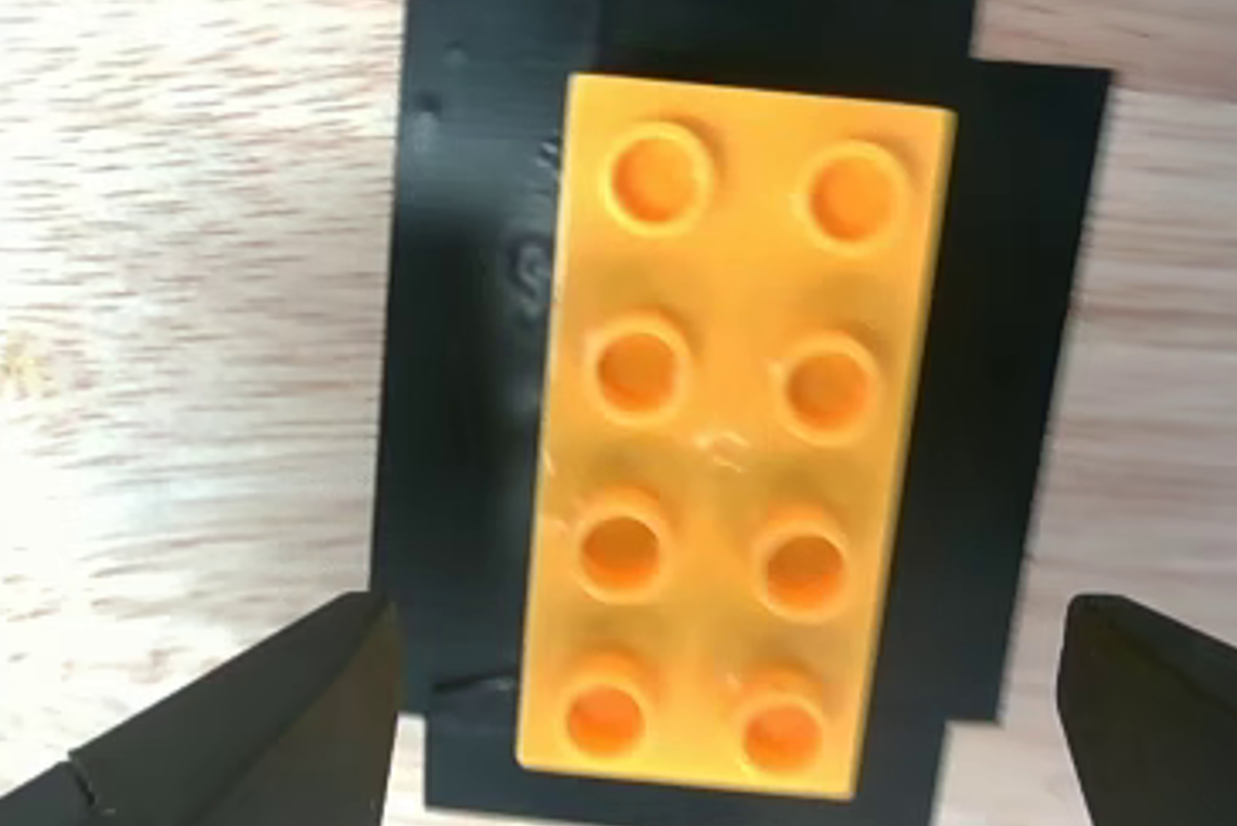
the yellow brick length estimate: 6.5 centimetres.
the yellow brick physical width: 3.3 centimetres.
